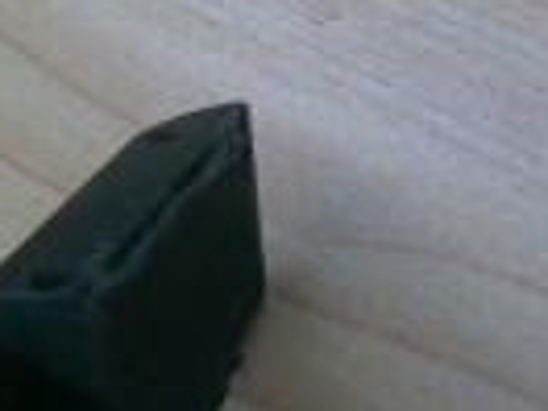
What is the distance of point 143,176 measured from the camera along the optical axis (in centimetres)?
7.9

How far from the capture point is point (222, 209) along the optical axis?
8.2cm

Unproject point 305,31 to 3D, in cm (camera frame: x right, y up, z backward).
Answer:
(0.4, 2.3, -12.2)

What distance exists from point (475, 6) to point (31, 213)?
2.41 inches

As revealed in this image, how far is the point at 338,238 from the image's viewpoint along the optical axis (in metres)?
0.111

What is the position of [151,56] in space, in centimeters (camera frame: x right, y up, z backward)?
(-1.6, 2.0, -12.6)

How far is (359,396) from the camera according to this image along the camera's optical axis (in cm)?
10.3

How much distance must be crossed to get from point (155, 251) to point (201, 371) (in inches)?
0.54

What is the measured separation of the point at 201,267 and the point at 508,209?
4.4 centimetres

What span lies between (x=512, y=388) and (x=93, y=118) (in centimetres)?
6.3

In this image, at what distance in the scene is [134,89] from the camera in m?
0.124

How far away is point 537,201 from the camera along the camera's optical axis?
0.350 ft

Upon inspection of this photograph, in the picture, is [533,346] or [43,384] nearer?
[43,384]

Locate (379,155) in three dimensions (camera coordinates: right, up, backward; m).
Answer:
(0.013, 0.006, -0.114)

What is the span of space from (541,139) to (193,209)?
0.169 ft

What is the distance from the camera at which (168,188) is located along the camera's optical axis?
0.076 m

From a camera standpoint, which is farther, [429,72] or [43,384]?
[429,72]

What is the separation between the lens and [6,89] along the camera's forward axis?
0.421 ft

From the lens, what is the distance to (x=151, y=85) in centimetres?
12.4
